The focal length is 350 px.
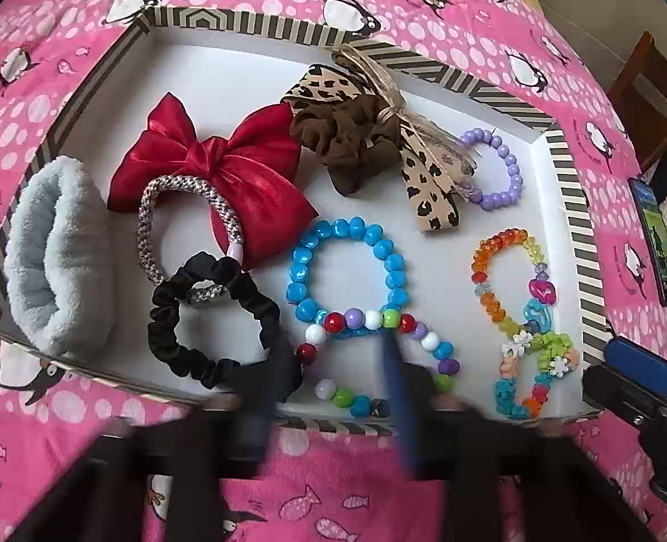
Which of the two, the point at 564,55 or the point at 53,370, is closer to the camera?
the point at 53,370

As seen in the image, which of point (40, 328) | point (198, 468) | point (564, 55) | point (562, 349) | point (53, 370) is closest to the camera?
point (198, 468)

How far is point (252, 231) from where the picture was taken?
0.503 feet

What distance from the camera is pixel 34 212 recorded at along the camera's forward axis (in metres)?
0.100

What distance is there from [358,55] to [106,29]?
0.211 m

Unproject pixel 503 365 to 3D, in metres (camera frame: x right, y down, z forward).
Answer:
(0.096, 0.054, 0.177)

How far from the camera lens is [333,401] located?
0.151 m

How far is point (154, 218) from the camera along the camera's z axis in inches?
6.23

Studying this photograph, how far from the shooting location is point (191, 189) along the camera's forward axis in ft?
0.481

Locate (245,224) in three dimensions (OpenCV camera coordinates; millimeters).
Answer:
(-40, -21, 153)

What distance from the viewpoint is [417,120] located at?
184 mm

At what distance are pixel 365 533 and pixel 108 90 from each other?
287mm

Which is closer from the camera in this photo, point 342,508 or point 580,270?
point 342,508

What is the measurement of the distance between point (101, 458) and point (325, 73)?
0.770 ft

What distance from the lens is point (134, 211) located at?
0.511ft

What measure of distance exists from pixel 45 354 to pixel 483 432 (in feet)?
0.479

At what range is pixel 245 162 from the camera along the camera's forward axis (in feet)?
0.516

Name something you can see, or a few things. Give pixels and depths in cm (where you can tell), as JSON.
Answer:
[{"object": "red satin bow", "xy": [218, 164], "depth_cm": 15.8}, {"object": "multicolour bead bracelet", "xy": [376, 322]}, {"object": "striped-rim box lid", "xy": [570, 202], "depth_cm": 20.9}, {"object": "grey fleece band", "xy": [53, 254]}]
